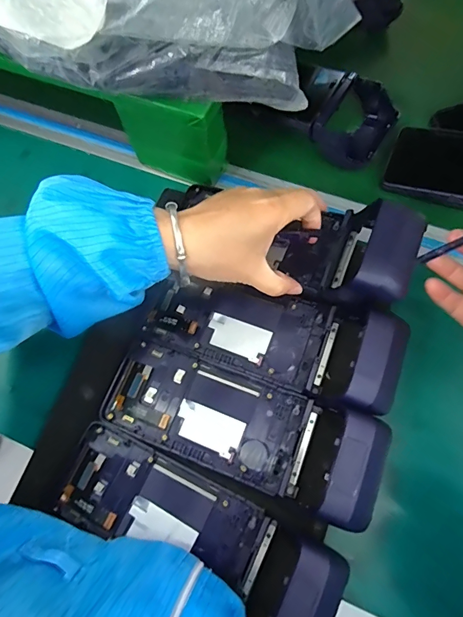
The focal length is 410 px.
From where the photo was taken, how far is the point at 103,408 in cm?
35.2

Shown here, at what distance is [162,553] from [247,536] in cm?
7.1

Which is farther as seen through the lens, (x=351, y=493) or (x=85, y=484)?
(x=85, y=484)

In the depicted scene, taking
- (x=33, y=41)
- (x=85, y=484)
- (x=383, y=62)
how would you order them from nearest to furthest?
(x=33, y=41)
(x=85, y=484)
(x=383, y=62)

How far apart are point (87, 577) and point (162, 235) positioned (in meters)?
0.22

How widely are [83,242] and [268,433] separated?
205 millimetres

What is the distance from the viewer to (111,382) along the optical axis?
362mm

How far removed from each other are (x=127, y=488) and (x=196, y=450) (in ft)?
0.21

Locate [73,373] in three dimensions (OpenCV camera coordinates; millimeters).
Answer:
(-144, 59, 374)

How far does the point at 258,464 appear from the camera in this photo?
32.6 cm

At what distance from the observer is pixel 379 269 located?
0.974ft

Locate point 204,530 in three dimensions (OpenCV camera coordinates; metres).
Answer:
(-0.021, 0.172, 0.316)

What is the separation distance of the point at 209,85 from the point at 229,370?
0.765 feet

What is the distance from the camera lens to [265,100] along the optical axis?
348 mm

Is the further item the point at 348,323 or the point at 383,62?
the point at 383,62

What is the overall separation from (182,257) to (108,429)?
16.3 cm

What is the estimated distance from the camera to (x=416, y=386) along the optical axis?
38.1 cm

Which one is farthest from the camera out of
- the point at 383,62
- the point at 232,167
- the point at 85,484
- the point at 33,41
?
the point at 383,62

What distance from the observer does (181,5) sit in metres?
0.28

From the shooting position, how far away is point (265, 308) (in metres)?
0.37

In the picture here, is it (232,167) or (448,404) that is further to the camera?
(232,167)

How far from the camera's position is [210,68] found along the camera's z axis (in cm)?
31.5

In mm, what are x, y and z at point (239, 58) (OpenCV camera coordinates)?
(7, -194, 317)
